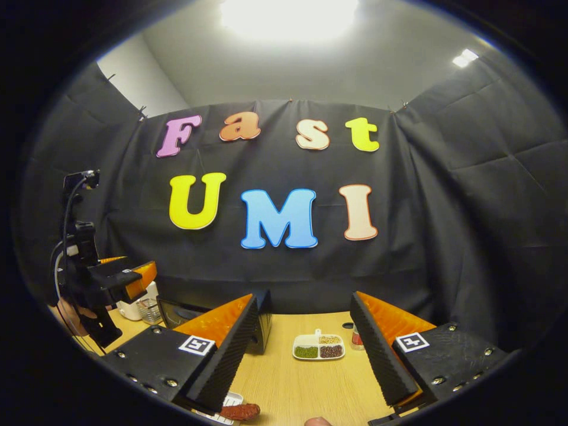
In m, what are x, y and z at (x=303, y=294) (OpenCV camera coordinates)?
(0.077, 0.387, 0.725)

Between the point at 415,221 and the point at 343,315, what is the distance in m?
0.57

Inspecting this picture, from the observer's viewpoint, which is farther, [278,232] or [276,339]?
[278,232]

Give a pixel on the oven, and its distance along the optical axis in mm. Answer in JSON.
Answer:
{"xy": [181, 313], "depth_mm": 417}

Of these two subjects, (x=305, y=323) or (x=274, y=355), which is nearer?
(x=274, y=355)

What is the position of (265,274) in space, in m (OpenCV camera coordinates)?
(-0.079, 0.290, 0.757)

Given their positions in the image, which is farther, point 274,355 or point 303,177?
point 303,177

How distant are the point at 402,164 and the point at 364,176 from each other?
23.5 centimetres

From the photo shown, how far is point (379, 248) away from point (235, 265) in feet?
2.06

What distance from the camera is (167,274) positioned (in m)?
0.80

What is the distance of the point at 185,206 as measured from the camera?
850mm

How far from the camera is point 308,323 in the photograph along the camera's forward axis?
2.040ft

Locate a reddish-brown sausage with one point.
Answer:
[239, 411]

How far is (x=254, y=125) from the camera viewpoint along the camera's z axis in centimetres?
90.7

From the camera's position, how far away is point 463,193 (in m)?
0.48

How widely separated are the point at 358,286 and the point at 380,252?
194 mm

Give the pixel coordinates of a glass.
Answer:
(148, 307)

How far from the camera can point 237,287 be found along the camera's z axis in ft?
2.48

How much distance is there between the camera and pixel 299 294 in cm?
72.7

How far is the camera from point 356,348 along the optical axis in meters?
0.39
